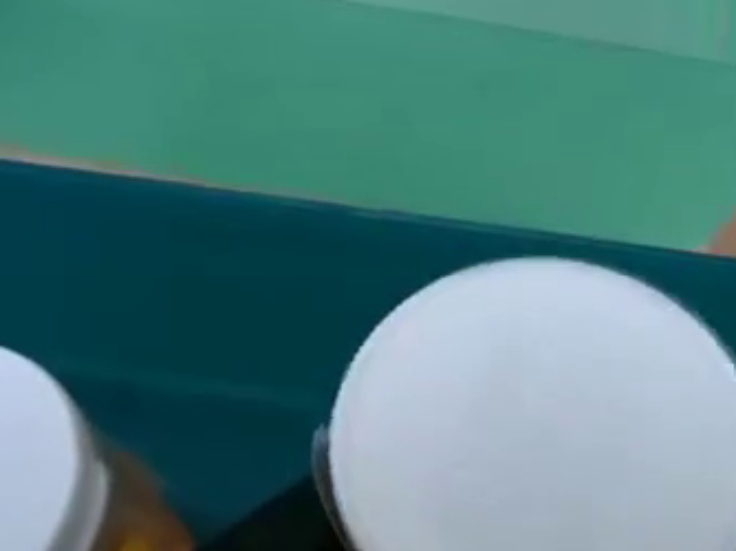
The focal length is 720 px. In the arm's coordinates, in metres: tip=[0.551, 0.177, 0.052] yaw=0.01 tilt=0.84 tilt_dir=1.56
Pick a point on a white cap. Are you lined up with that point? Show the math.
White cap: pixel (540, 455)
Going straight down, the gripper lands at: (523, 487)
Gap right in the image: about -0.003 m
Gap up in the image: about -0.010 m (measured in the arm's xy plane; from this camera angle, the point appears above the landing spot)
Image right, in the arm's axes = (cos(yaw), sin(yaw)) = (cos(0.01), sin(0.01)) = (1.000, 0.010)
Image up, in the arm's axes = (-sin(yaw), cos(yaw)) = (-0.010, 1.000)
Move = gap right * image right + gap up * image up = -0.003 * (1.000, 0.010) + (-0.010) * (-0.010, 1.000) = (-0.003, -0.010) m
New position = tip + move = (0.551, 0.177) + (-0.003, -0.010) = (0.548, 0.167) m
Distance to move = sqrt((-0.003)^2 + (-0.010)^2) = 0.010 m
Lined up (within 0.02 m)? 0.010 < 0.02, so yes
